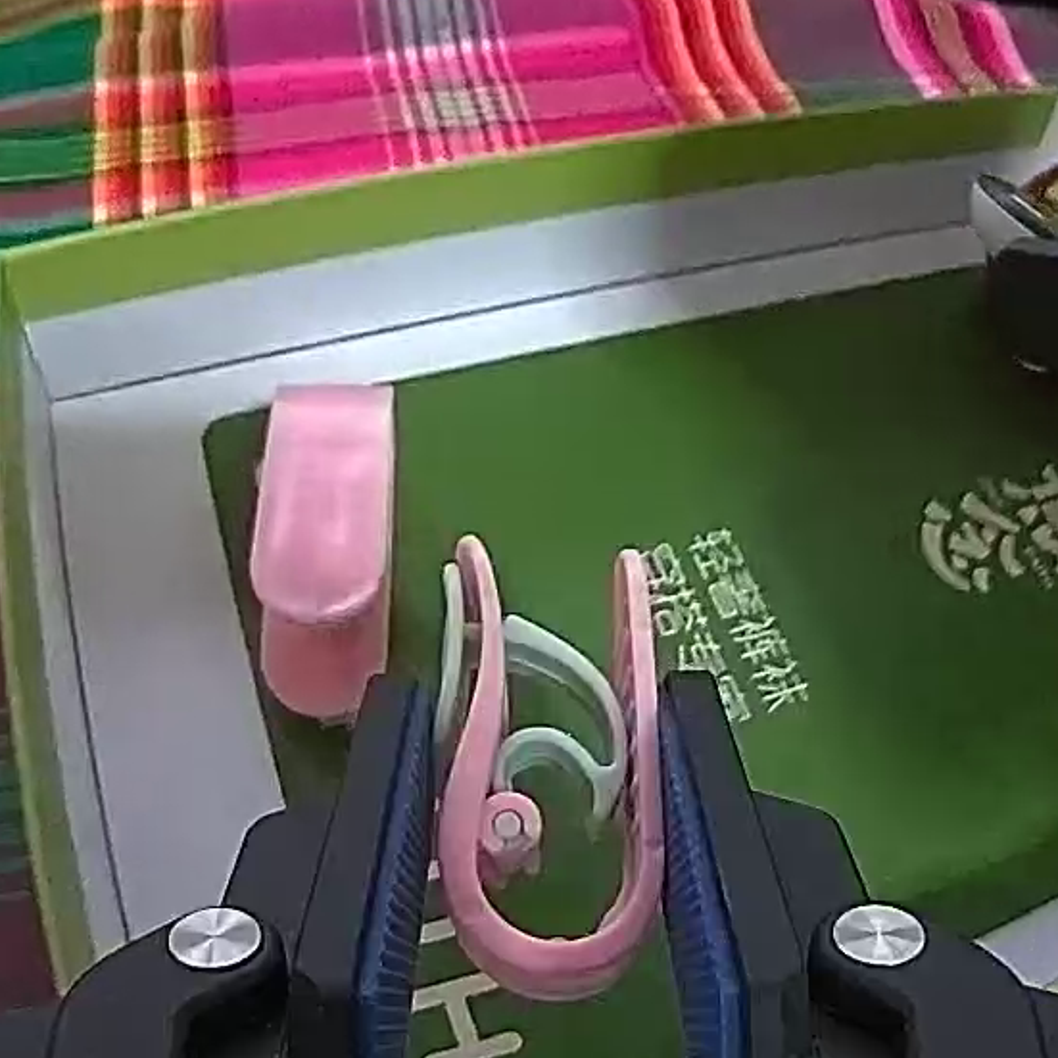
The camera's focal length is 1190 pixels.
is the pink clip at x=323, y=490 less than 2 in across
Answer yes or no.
Yes.
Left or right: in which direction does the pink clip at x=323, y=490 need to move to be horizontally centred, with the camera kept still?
Right.
